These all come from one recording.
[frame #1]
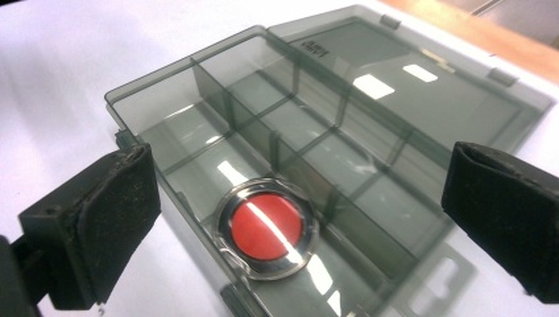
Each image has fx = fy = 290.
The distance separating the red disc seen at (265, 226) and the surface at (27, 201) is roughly 15.7cm.
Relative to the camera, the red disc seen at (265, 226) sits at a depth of 17.1cm.
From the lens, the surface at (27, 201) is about 18.5cm away.
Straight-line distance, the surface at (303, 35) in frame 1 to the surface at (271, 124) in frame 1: 12.7cm.
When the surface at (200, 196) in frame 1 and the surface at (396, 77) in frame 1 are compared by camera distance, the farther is the surface at (396, 77) in frame 1.
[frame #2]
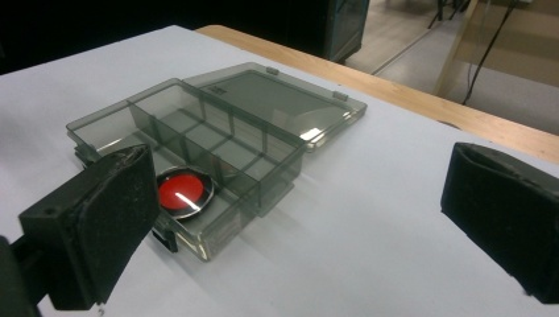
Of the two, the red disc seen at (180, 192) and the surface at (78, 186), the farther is the red disc seen at (180, 192).
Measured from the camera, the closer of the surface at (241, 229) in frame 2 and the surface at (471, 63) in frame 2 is the surface at (241, 229) in frame 2.
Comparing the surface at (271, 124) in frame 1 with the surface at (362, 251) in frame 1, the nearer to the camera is the surface at (362, 251) in frame 1.
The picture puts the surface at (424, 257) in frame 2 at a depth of 22.0cm.
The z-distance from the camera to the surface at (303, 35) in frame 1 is 29.5cm.
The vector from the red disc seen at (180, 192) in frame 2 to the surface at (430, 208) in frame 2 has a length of 22.6cm.
